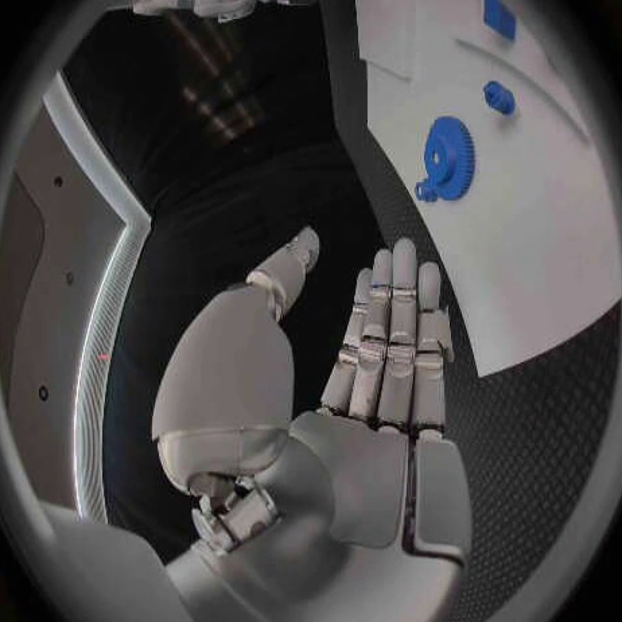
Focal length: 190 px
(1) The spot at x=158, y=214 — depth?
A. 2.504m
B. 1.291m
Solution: B
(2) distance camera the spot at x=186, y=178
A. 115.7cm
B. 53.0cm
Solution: A
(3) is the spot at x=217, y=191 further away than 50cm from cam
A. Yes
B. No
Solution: A
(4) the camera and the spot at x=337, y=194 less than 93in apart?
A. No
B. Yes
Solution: B
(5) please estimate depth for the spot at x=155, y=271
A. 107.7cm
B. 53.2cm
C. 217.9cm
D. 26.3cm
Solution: A
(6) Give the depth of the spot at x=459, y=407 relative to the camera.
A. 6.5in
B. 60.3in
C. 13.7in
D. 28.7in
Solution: A
